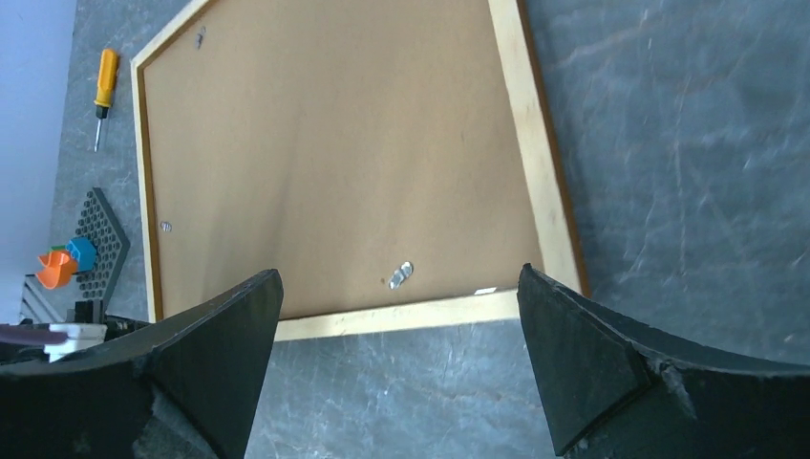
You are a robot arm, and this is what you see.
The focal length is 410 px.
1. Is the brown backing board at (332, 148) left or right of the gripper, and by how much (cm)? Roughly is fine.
Relative to the jaws, the side-to-side position of the brown backing board at (332, 148) is 5 cm left.
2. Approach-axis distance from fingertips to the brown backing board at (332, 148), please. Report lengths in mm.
The fingertips would come level with the brown backing board at (332, 148) after a forward move of 160 mm.
